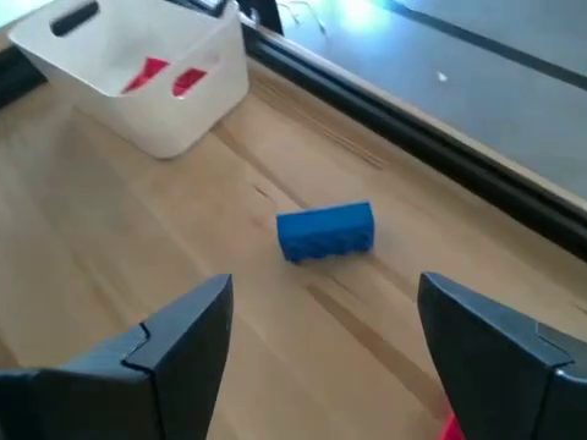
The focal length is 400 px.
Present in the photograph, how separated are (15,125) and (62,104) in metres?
0.05

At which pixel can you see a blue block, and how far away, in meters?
(324, 230), 0.258 meters

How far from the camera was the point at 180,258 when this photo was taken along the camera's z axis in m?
0.30

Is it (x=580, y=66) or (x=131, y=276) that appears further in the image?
(x=580, y=66)

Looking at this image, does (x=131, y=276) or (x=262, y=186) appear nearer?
(x=131, y=276)

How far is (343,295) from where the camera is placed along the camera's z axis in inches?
10.41

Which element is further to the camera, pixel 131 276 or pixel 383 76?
pixel 383 76

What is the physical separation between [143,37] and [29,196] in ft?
0.71

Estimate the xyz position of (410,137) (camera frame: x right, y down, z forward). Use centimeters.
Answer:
(9.5, -6.7, 32.2)

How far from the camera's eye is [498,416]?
2.81 inches

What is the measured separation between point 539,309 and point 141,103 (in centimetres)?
30.9

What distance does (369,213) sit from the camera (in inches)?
10.18

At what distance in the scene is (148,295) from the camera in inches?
11.18

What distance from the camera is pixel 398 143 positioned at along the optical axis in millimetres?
331

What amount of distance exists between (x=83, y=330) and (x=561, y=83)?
73.34 inches

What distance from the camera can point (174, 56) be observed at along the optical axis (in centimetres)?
43.5

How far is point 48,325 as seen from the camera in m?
0.28

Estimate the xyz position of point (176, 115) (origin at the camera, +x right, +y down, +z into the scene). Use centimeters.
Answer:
(-9.7, -8.7, 32.7)
